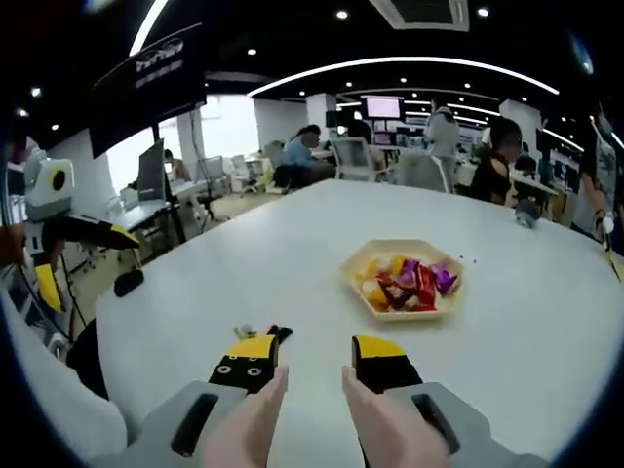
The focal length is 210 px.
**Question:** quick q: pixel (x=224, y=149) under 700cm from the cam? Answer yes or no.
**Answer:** yes

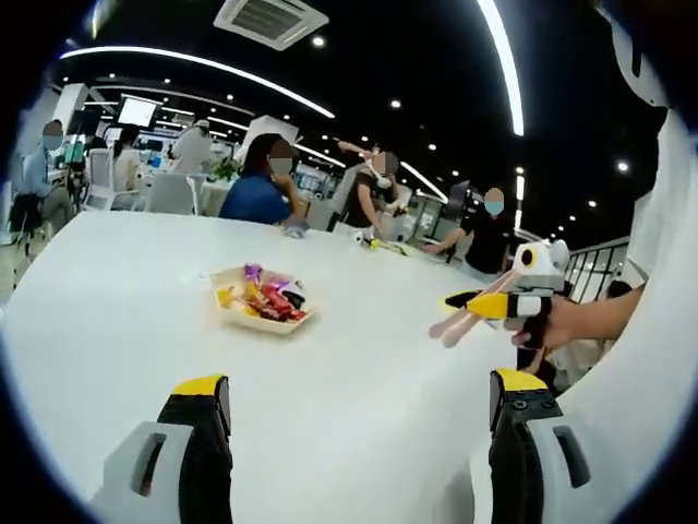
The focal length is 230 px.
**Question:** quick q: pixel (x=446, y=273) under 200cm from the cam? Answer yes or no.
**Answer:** yes

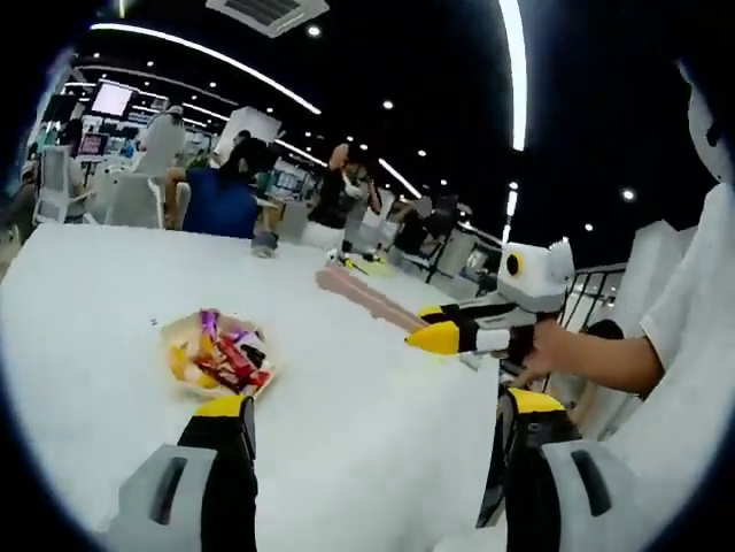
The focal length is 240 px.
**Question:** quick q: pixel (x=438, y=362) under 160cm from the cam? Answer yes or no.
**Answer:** yes

